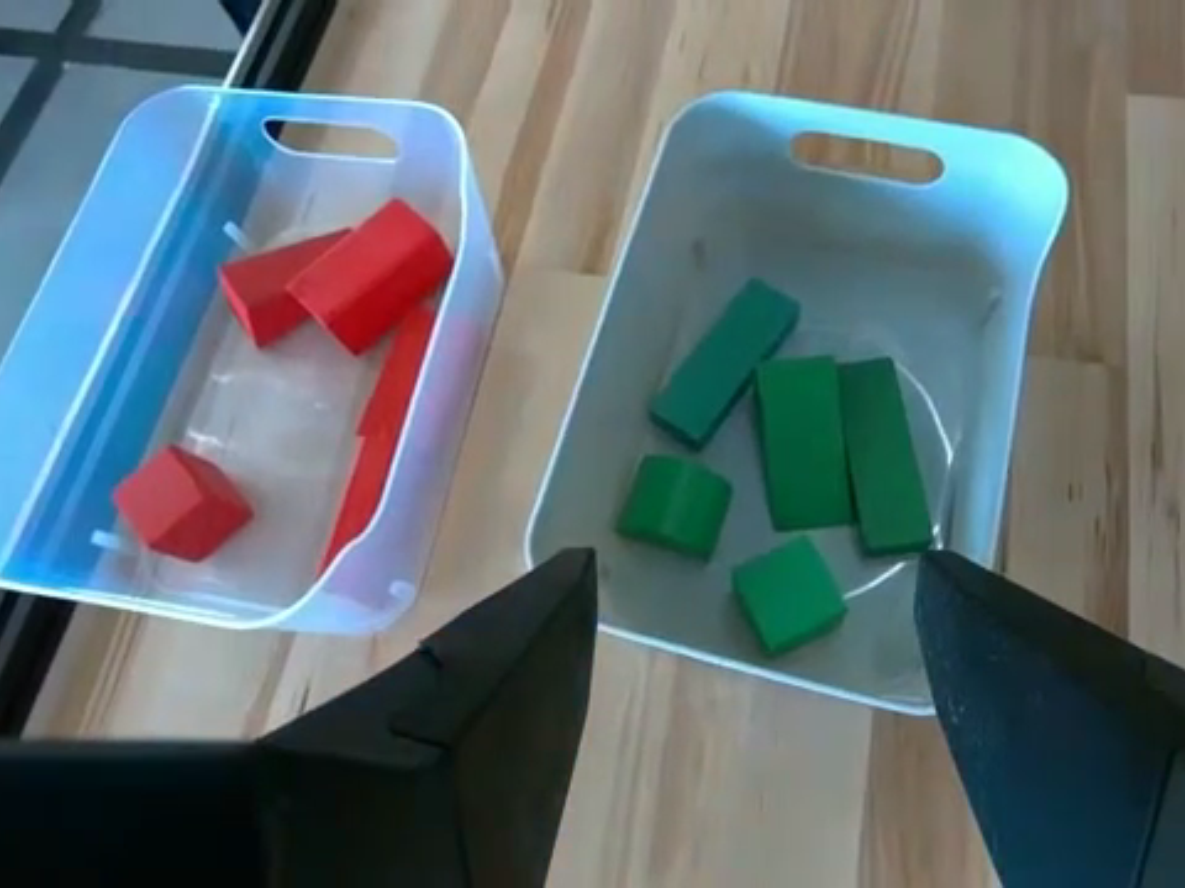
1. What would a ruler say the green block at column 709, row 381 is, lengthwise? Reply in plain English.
It's about 0.074 m long.
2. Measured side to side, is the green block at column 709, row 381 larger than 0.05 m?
No.
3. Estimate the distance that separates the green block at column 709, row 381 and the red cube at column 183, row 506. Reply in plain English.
About 0.204 m, straight-line.
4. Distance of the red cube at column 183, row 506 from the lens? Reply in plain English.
That's 0.297 m.
